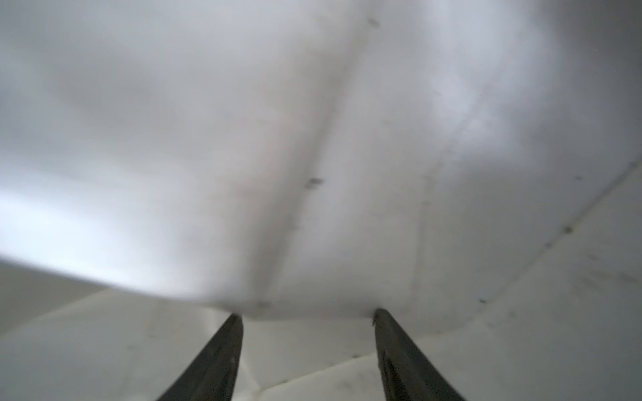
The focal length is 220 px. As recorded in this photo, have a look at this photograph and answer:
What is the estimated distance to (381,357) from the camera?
0.088 meters

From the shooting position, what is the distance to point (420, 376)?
6.2cm

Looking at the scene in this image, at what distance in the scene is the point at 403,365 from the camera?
6.9cm

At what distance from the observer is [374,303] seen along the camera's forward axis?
0.121 m

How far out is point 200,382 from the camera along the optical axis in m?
0.061

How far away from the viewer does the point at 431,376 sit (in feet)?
0.204

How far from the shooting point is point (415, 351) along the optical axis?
71 millimetres
